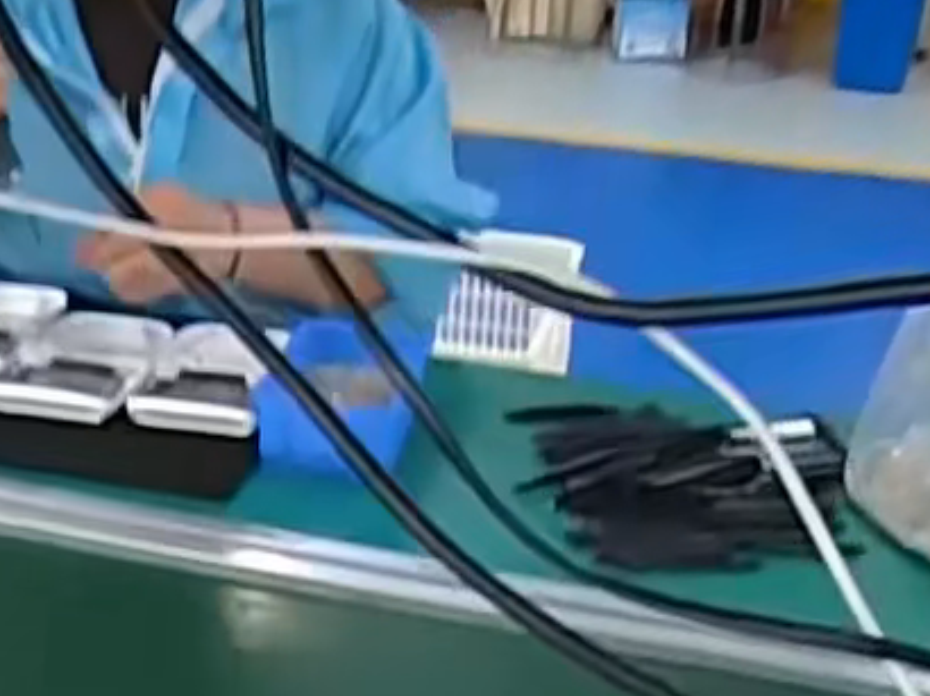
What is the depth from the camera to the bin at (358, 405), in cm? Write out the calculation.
Edges: (261, 379), (420, 377)
Actual size parallel to the image plane ≈ 11.0 cm
Apparent size = √((420 − 261)² + (379 − 377)²) = 159 px
Focal length ≈ 1430 px
Distance = focal length × actual size ÷ apparent size = 1430 × 11.0 ÷ 159 = 98.9 cm
